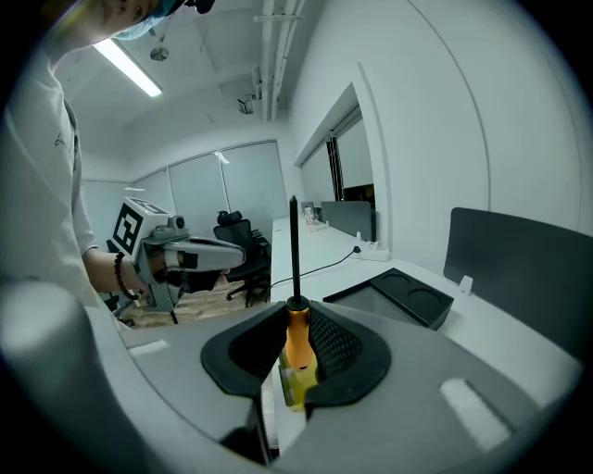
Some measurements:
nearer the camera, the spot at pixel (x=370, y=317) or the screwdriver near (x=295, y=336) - The spot at pixel (x=370, y=317).
